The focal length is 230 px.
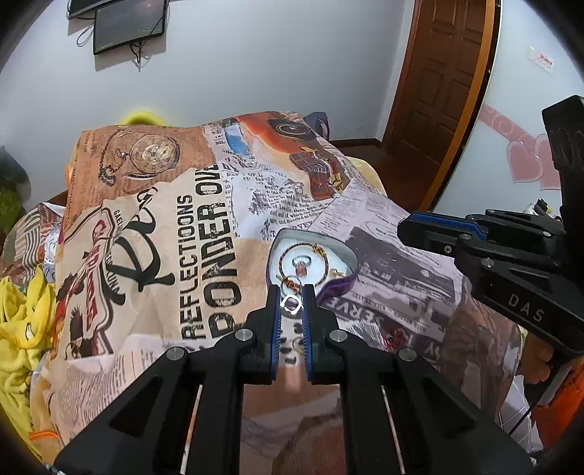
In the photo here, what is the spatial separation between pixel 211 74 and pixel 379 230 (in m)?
1.269

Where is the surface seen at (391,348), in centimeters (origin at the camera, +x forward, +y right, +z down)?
(18.8, 9.8, 11.2)

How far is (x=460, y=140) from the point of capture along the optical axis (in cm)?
82.5

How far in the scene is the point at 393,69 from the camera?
4.881 ft

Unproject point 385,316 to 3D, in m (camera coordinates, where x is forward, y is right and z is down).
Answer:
(0.212, 0.098, 0.085)

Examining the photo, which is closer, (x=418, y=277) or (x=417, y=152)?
(x=418, y=277)

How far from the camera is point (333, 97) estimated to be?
1499mm

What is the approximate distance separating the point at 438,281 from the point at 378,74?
1999 mm

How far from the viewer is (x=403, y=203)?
1442 millimetres

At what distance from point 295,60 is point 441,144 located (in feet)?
4.204

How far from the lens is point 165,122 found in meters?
1.038

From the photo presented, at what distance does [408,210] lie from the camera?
4.592 ft

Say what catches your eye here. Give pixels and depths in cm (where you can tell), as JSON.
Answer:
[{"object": "wooden door", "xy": [438, 80], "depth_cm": 119.1}, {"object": "gold ring", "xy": [298, 344]}, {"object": "printed bedspread", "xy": [204, 227], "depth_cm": 27.7}, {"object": "small silver ring", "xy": [291, 303]}, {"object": "purple heart-shaped jewelry box", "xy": [339, 288], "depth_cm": 22.9}, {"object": "beaded bracelet", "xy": [321, 251]}]

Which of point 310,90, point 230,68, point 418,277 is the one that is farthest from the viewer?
point 310,90

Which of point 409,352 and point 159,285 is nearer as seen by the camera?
point 409,352

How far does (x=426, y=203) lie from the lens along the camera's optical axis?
1.161 metres

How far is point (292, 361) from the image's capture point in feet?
0.586

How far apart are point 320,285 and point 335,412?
12.4cm
